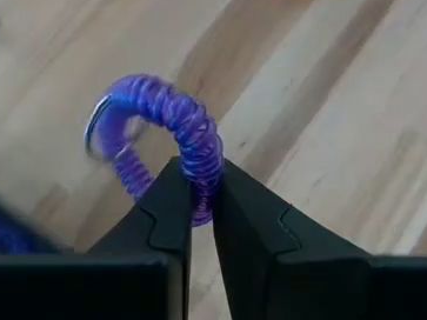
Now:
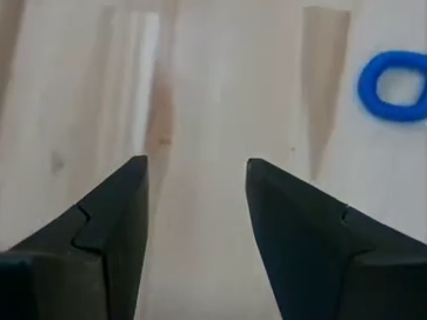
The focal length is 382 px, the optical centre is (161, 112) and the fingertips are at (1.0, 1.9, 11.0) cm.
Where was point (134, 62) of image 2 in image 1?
[417, 197]
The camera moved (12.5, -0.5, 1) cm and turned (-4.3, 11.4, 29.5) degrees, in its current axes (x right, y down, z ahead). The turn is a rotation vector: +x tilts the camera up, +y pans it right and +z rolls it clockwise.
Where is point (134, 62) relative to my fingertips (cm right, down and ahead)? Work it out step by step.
Same point in image 1: (417, 197)
Lens distortion: small
With the camera's turn undone = (417, 197) rotated by (4.3, -11.4, -29.5) degrees = (322, 57)
Parallax in x = 322 − 134 = 188 px
Pixels from centre = 322 − 161 = 161 px
Depth = (focal length × move right − pixels from centre × move ahead) / parallax = (382 × 12.5 − 161 × 1) / 188 = (4775 − 161) / 188 = 4614 / 188 = 24.5 cm
Right of the camera = (x − centre x) × depth / focal length = (134 − 161) × 24.5 / 382 = -1.7 cm
Down from the camera = (y − centre y) × depth / focal length = (62 − 112) × 24.5 / 382 = -3.2 cm
Offset = (right, down, depth) − fingertips = (-1.7, -3.2, 24.5) − (1.0, 1.9, 11.0) = (-2.7, -5.1, 13.5) cm
Would closing now pinch that exact spot? no
